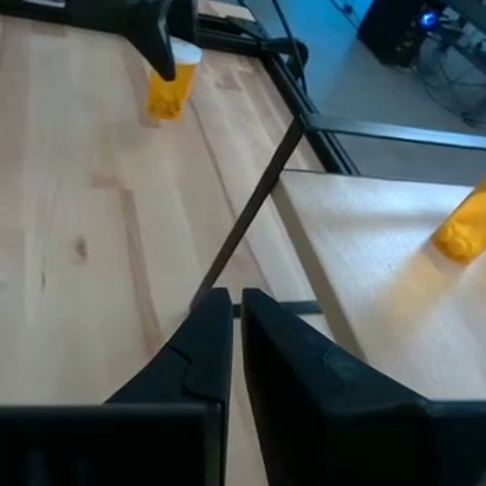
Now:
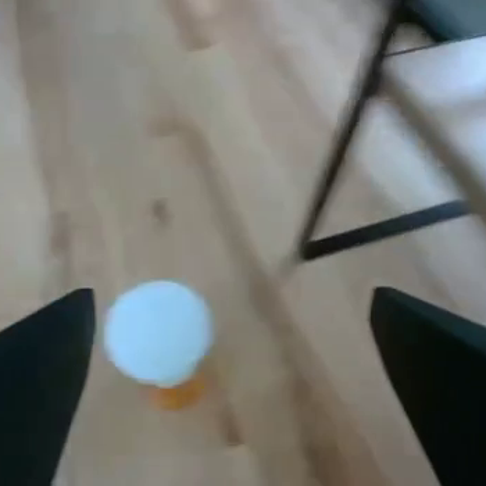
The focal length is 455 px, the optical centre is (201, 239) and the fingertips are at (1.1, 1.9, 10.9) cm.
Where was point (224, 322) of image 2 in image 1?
[112, 359]
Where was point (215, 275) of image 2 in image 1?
[116, 317]
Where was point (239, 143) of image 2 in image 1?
[162, 212]
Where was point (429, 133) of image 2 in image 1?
[291, 228]
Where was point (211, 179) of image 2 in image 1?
[131, 235]
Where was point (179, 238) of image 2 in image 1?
[91, 276]
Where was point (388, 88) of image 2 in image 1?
[278, 190]
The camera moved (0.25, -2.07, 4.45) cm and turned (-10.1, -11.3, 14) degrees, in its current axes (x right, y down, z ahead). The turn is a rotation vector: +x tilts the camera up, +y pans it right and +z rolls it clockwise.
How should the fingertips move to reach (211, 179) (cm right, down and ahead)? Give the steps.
Match in image 1: (131, 235)
Lens distortion: small
With the camera's turn undone = (131, 235) rotated by (10.1, 11.3, -14) degrees = (212, 161)
Shift in y = 161 - 179 = -18 px
Pixels from centre = 161 - 239 = -78 px
Depth = (focal length * move down - pixels from centre * move ahead) / shift = (455 * (-2.07) - (-78) * 4.45) / (-18) = (-941.85 - (-347.1)) / (-18) = -594.75 / (-18) = 33.0 cm
Right of the camera = (x - centre x) * depth / focal length = (211 - 201) * 33.0 / 455 = 0.7 cm
Down from the camera = (y - centre y) * depth / focal length = (179 - 239) * 33.0 / 455 = -4.4 cm
Offset = (right, down, depth) - fingertips = (0.7, -4.4, 33.0) - (1.1, 1.9, 10.9) = (-0.4, -6.3, 22.1) cm
Would the fingertips close on that exact spot? no
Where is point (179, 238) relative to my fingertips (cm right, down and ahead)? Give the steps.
Match in image 1: (91, 276)
Lens distortion: small
With the camera's turn undone = (91, 276) rotated by (10.1, 11.3, -14) degrees = (184, 210)
Shift in y = 210 - 238 = -28 px
Pixels from centre = 210 - 239 = -29 px
Depth = (focal length * move down - pixels from centre * move ahead) / shift = (455 * (-2.07) - (-29) * 4.45) / (-28) = (-941.85 - (-129.05)) / (-28) = -812.8 / (-28) = 29.0 cm
Right of the camera = (x - centre x) * depth / focal length = (179 - 201) * 29.0 / 455 = -1.4 cm
Down from the camera = (y - centre y) * depth / focal length = (238 - 239) * 29.0 / 455 = -0.1 cm
Offset = (right, down, depth) - fingertips = (-1.4, -0.1, 29.0) - (1.1, 1.9, 10.9) = (-2.5, -2.0, 18.1) cm
Would the fingertips close on that exact spot? no
